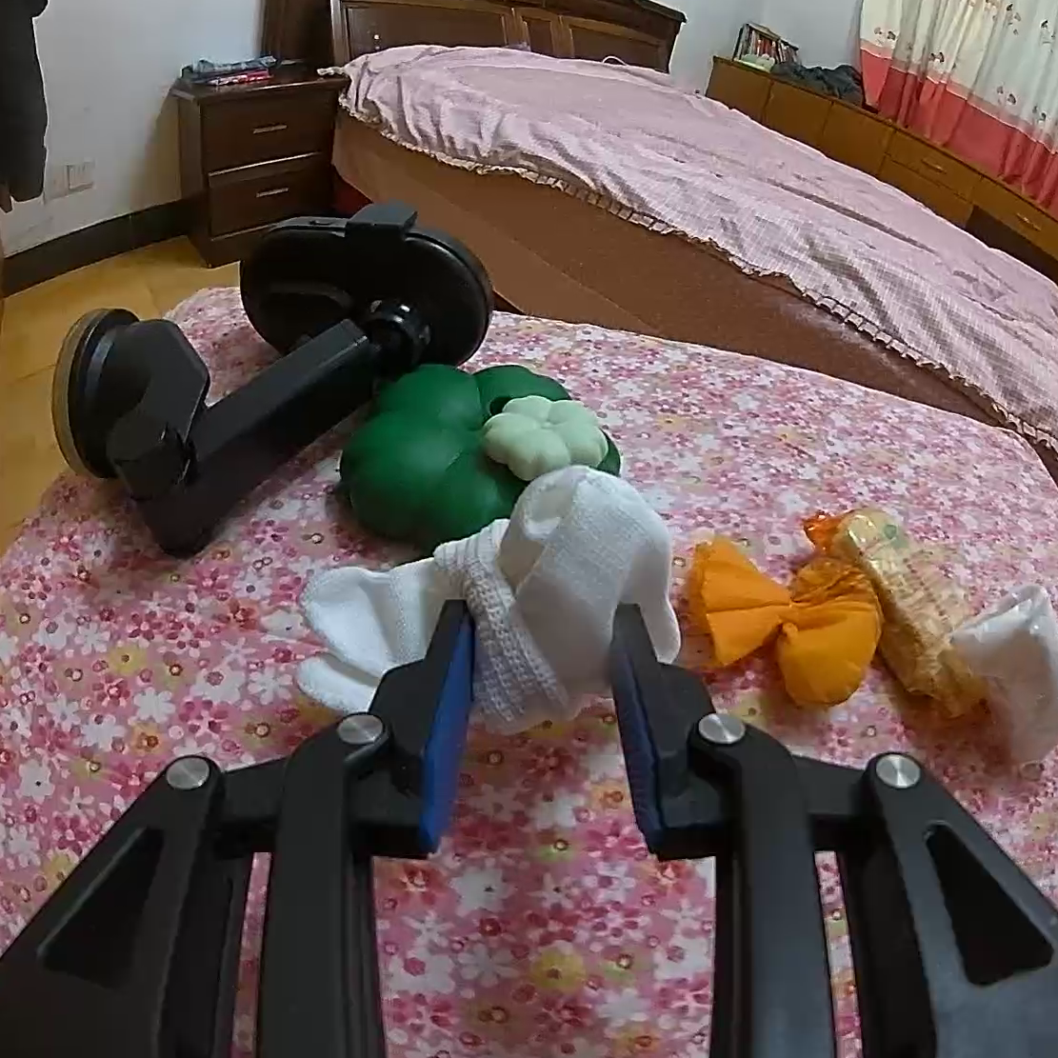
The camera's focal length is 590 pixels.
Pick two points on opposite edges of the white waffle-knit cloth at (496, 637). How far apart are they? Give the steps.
True span ≈ 4.0 cm
Endpoints: (454, 541), (534, 723)
Span in pixels = √((534 − 454)² + (723 − 541)²) = 199 px
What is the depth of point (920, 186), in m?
2.276
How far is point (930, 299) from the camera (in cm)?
70.4
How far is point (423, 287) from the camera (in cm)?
21.0
